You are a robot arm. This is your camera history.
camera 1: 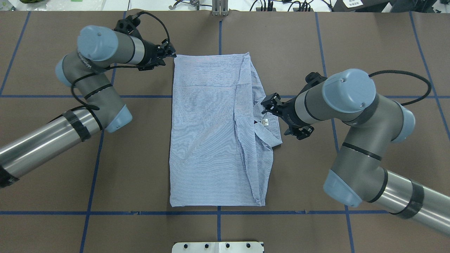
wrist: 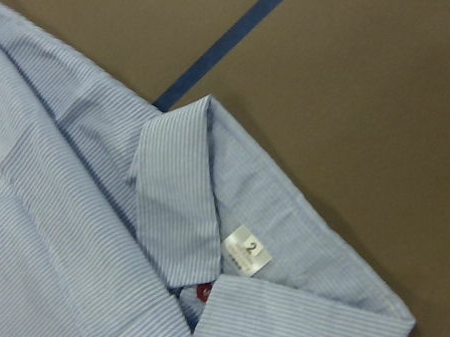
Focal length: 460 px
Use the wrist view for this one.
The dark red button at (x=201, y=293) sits 10.8 inches from the camera.
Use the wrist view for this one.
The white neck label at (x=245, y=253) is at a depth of 10.4 inches.
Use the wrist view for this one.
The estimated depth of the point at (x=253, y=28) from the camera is 10.2 inches.
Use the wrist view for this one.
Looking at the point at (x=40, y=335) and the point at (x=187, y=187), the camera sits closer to the point at (x=187, y=187).
